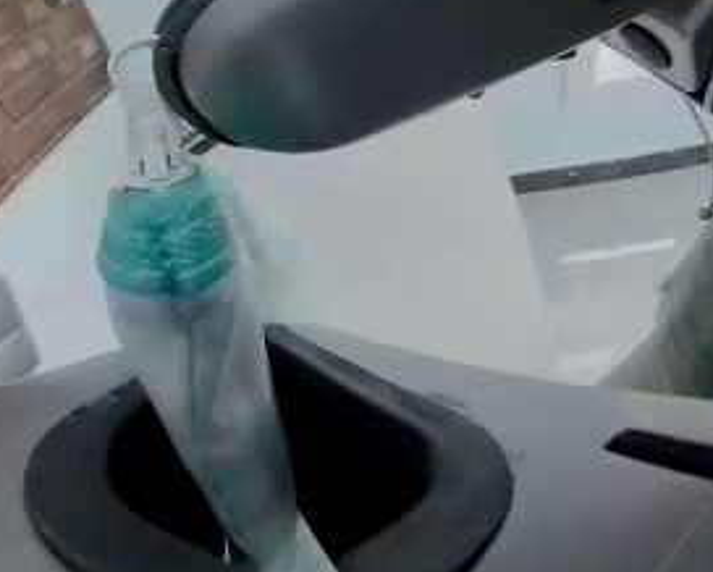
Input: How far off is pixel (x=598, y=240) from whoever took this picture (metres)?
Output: Depth: 1.26 m.
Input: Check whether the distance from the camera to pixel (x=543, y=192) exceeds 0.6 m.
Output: yes
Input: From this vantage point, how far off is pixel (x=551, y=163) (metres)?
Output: Depth: 1.30 m.
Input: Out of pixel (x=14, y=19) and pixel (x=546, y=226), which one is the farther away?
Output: It's pixel (x=546, y=226).
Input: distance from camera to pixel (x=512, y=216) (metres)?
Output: Around 0.36 m.
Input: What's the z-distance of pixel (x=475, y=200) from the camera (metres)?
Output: I'd say 0.38 m.
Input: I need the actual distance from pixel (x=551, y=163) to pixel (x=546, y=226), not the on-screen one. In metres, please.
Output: Looks like 0.21 m.
